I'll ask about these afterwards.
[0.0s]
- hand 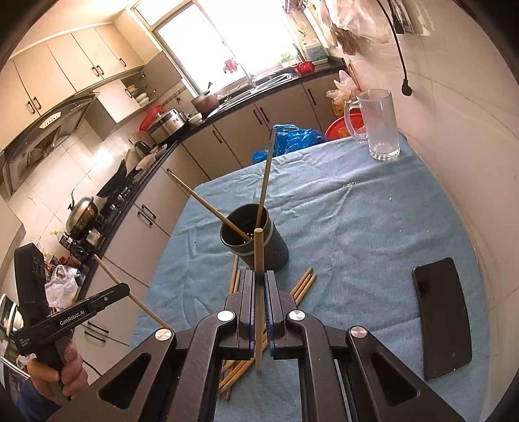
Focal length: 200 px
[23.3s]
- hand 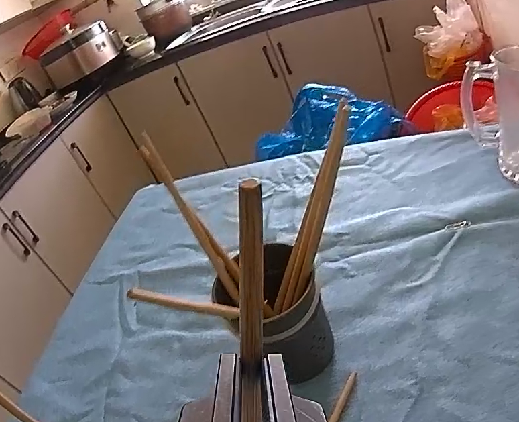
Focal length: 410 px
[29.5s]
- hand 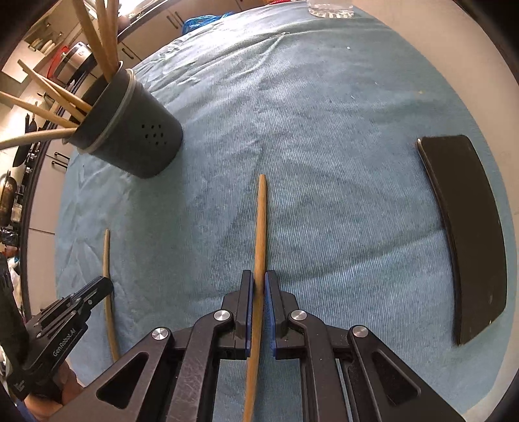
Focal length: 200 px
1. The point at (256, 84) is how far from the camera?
Around 6.5 inches
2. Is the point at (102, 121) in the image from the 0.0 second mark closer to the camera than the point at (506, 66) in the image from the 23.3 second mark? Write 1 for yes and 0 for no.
0
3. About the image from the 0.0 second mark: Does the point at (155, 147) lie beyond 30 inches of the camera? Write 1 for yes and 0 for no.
1
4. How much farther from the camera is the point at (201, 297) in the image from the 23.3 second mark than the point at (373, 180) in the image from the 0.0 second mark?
4.4 inches
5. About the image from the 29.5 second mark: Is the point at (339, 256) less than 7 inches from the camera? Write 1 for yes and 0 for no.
1
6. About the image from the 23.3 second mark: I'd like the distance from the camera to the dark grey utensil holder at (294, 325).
Around 11.3 inches
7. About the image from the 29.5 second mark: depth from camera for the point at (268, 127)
Around 5.9 inches
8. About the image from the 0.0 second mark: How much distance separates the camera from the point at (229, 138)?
Around 58.1 inches
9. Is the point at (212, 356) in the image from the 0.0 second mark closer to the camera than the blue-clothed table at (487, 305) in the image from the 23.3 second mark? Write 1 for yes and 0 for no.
1
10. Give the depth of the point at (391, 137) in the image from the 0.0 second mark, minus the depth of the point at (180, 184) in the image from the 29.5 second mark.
6.3 inches
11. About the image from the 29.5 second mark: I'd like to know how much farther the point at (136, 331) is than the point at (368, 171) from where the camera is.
Around 1.2 inches
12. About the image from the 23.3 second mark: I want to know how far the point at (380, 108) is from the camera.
Around 30.0 inches
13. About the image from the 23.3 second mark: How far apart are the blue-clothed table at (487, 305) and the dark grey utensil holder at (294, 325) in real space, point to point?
Around 7.3 inches
